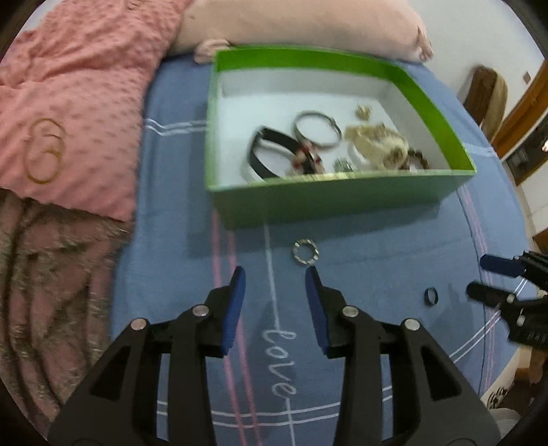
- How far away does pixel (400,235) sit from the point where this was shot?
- 19.3 cm
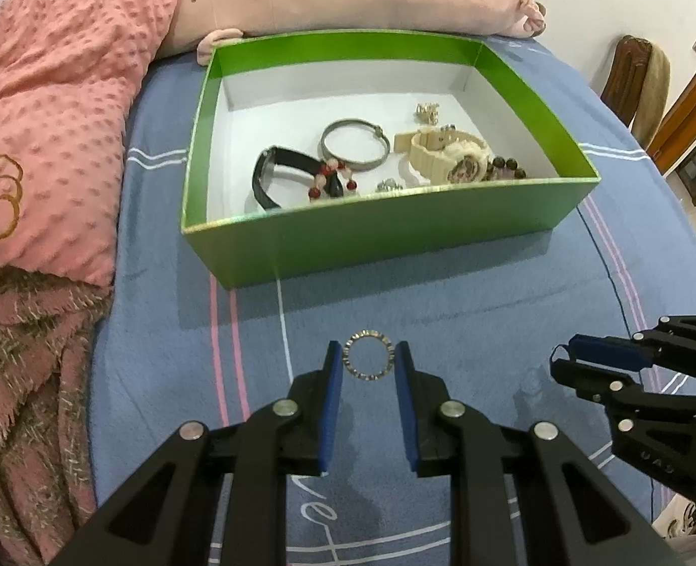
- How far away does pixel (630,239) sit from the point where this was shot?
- 23.7 cm
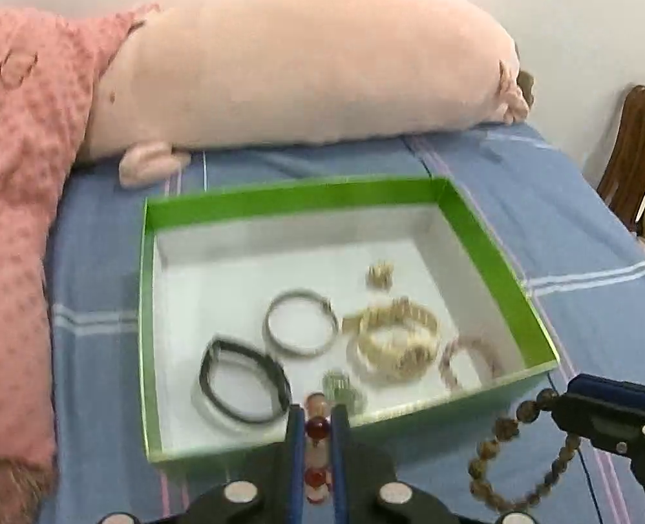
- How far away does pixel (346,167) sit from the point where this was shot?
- 47.7 cm
